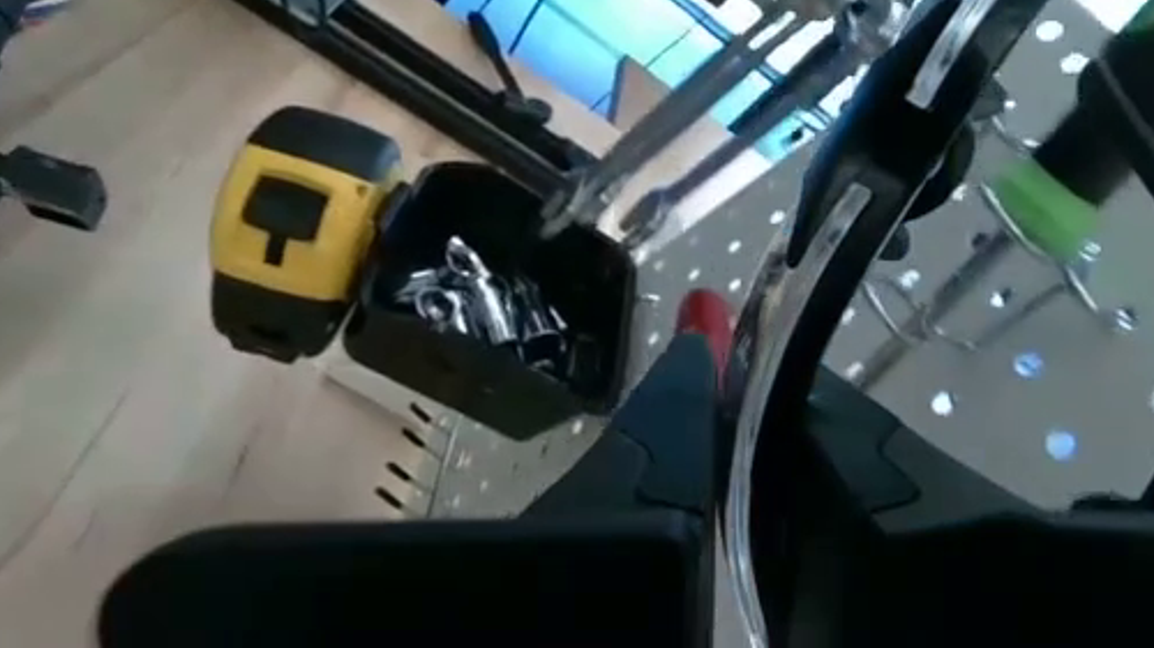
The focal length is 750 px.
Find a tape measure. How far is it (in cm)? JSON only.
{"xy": [312, 178], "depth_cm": 26.6}
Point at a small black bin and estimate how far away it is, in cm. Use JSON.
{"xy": [467, 201], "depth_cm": 35.0}
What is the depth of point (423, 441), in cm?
48.6
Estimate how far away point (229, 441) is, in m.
0.413
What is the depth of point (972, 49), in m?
0.067
